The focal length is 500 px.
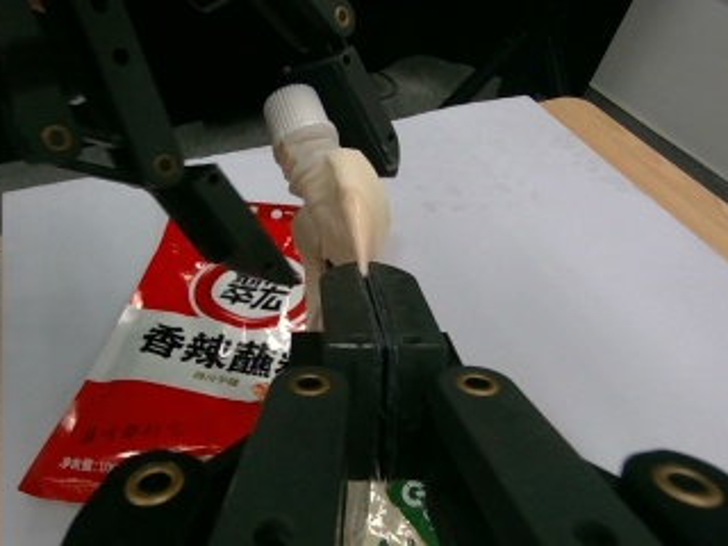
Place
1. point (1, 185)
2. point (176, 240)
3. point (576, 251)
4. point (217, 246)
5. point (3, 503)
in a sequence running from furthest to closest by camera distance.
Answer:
point (1, 185) → point (576, 251) → point (176, 240) → point (3, 503) → point (217, 246)

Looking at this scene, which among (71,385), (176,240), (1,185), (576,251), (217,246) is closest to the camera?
(217,246)

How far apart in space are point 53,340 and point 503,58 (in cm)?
151.0

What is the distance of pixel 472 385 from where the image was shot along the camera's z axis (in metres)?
0.074

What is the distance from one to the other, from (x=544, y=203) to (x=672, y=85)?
1.318 m

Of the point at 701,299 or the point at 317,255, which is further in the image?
the point at 701,299

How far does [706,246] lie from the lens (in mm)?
400

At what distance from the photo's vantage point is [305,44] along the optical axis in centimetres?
14.5

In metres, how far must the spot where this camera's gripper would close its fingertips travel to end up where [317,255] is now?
0.017

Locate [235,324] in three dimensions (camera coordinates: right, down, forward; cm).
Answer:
(-8.1, 3.2, 30.6)

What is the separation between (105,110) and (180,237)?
27.6cm

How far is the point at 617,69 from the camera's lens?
1.554 meters

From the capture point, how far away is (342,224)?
10.4 cm

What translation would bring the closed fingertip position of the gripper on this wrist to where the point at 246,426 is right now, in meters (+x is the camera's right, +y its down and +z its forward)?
(-0.059, 0.072, 0.135)

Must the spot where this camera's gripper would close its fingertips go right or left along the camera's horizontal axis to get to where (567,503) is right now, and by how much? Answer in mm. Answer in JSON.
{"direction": "right", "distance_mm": 22}

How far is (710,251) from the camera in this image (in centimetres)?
39.8

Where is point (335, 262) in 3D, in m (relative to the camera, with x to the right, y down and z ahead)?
(-0.007, -0.002, 0.113)

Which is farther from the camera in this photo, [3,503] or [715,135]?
[715,135]

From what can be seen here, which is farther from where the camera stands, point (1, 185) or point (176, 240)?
point (1, 185)

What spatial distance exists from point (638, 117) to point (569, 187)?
4.388 feet

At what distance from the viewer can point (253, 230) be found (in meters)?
0.129

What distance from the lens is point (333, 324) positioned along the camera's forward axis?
0.086m

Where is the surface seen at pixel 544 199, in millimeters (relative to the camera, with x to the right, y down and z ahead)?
(148, -61, 422)

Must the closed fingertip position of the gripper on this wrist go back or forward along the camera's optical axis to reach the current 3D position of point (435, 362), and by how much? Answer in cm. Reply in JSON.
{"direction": "back", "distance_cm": 3.2}

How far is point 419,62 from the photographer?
6.270 ft

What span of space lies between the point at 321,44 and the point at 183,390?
19.6cm

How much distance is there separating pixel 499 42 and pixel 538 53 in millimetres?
125
